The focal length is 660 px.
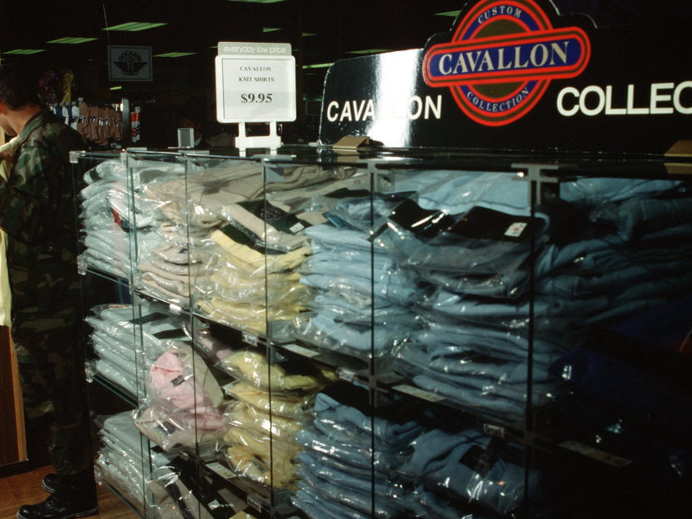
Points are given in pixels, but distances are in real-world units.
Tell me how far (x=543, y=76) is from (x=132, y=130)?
364 centimetres

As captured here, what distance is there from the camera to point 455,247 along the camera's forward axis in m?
1.21

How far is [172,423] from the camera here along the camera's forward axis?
2191mm

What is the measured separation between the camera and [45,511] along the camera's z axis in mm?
3178

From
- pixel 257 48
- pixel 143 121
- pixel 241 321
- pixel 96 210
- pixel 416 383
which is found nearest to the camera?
pixel 416 383

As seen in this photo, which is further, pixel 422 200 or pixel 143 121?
pixel 143 121

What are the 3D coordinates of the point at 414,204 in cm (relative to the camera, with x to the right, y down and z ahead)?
(14, -11, 134)

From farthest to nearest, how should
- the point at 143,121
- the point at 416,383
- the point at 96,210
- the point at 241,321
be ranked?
the point at 143,121
the point at 96,210
the point at 241,321
the point at 416,383

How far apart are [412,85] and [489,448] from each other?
3.32 ft

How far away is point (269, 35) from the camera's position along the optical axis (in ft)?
40.3

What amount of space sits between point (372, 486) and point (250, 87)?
144 cm

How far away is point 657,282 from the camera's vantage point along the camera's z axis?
1.07 m

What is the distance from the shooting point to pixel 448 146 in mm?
1712

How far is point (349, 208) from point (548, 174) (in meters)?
0.60

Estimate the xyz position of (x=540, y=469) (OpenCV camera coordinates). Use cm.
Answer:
(31, 33, 104)

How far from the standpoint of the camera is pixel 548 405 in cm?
106

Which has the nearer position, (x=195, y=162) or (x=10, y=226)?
(x=195, y=162)

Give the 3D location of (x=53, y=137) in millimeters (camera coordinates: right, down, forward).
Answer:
(-1307, -546, 2947)

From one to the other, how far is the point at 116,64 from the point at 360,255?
14.1 ft

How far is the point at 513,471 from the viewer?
1.14 m

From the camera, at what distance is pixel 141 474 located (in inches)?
103

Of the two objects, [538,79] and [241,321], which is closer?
[538,79]

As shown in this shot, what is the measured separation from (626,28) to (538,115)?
0.25m
